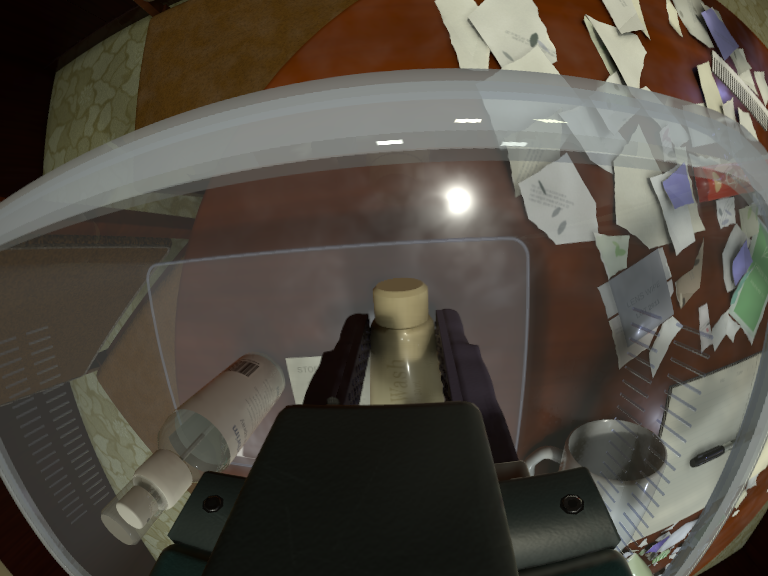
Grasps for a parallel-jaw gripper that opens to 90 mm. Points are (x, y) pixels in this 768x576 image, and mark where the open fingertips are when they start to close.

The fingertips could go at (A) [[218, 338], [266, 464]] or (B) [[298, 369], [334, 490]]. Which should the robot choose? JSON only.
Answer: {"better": "A", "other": "misses"}

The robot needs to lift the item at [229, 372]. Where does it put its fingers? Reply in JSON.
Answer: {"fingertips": [[199, 363], [274, 438]]}

